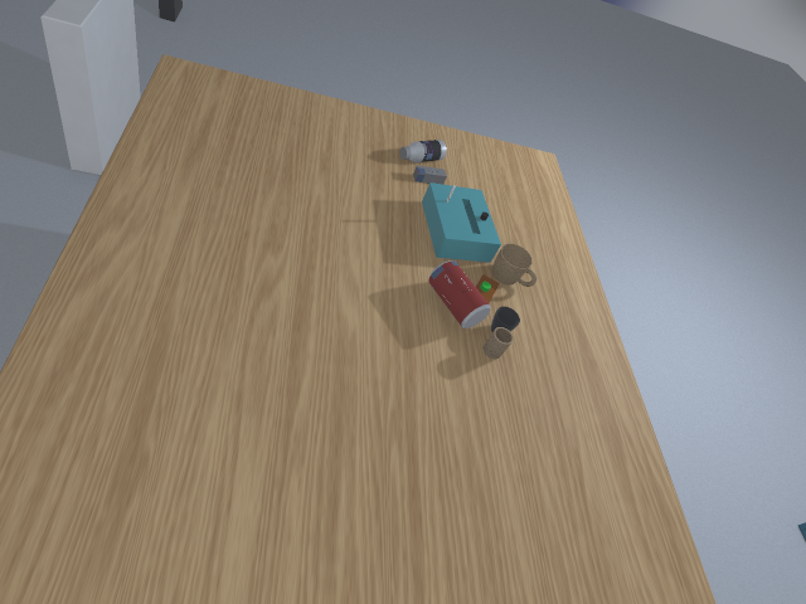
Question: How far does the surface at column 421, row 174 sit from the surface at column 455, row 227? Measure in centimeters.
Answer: 21 centimeters

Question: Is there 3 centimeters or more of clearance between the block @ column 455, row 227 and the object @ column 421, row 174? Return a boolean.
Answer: True

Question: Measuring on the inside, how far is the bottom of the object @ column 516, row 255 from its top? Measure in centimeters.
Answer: 6 centimeters

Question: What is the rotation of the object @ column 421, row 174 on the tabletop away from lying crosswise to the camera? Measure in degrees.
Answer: 10°

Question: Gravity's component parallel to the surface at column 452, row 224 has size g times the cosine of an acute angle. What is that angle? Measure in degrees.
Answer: 90°

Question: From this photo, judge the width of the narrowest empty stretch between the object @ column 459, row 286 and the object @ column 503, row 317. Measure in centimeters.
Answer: 1 centimeter

